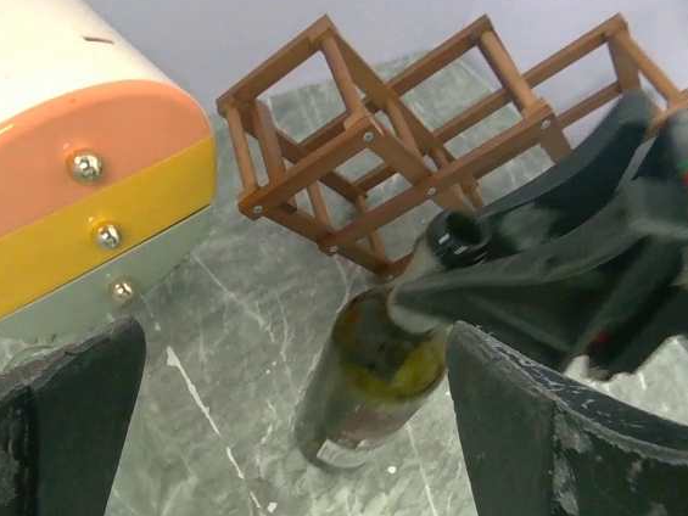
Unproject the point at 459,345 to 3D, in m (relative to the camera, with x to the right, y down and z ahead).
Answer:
(0.029, 0.022, 0.136)

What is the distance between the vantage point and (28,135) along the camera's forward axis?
0.30m

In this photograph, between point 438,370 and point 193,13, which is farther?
point 193,13

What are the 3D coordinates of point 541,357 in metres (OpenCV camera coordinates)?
(0.085, 0.043, 0.231)

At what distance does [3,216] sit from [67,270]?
0.08 metres

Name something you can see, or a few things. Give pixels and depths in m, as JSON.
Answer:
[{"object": "wine rack", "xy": [373, 136], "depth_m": 0.388}, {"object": "wine bottle", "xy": [373, 380], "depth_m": 0.291}]

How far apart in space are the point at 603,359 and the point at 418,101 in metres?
0.62

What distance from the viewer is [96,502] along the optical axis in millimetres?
115

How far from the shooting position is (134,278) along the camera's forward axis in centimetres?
47.2

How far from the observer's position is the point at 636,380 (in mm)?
580

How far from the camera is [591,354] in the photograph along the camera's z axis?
221mm

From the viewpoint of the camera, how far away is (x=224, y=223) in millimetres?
591

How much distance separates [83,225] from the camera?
38.0cm

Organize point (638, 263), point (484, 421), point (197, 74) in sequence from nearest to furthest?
point (484, 421)
point (638, 263)
point (197, 74)

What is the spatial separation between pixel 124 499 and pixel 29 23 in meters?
0.37

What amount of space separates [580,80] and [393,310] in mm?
648

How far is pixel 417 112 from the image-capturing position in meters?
0.77

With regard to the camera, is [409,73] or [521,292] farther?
[409,73]
